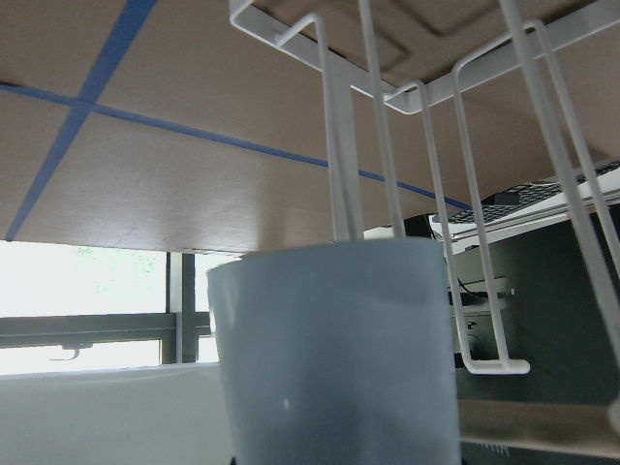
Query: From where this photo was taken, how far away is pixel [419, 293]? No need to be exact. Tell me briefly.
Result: The camera sees pixel [419, 293] at a depth of 10 cm.
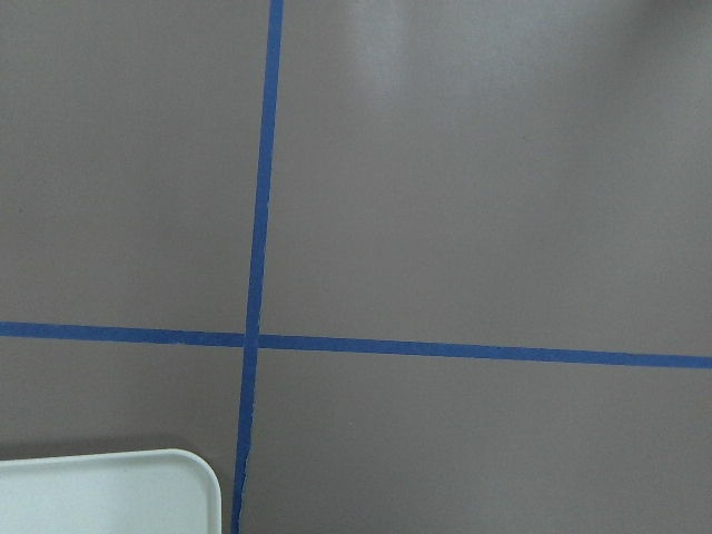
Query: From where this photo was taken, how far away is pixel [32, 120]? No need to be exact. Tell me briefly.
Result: The camera sees pixel [32, 120] at a depth of 36 cm.
